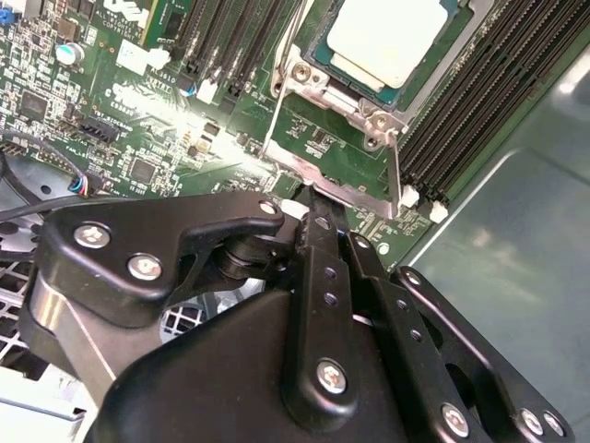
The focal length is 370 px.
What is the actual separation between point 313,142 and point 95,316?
0.484 feet

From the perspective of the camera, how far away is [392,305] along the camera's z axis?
0.092m

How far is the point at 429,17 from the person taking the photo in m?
0.158

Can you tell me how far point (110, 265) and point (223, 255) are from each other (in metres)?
0.046

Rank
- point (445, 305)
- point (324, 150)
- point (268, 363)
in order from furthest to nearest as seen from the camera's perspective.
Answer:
point (324, 150) → point (445, 305) → point (268, 363)

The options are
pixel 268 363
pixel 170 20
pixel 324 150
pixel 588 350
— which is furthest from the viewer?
pixel 588 350

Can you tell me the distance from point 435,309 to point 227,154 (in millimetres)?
132

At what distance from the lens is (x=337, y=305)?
81mm

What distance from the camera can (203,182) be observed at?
202 mm

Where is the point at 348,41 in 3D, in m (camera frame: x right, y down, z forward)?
(0.024, -0.079, 0.162)

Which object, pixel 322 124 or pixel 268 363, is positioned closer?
pixel 268 363

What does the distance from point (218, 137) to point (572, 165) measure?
16.5cm

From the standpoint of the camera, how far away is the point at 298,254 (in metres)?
0.107

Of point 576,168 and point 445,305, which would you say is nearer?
point 445,305

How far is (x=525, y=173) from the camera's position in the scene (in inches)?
6.99

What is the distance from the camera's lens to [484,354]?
9.7 cm

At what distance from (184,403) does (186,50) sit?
0.510 ft

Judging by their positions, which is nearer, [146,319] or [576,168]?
[146,319]

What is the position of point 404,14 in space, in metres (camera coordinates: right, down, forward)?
(0.048, -0.089, 0.157)

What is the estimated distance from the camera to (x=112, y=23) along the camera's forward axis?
0.531ft

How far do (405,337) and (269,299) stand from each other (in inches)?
1.25

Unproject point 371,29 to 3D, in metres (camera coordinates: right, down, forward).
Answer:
(0.034, -0.083, 0.160)

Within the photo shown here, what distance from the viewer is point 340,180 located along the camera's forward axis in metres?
0.205
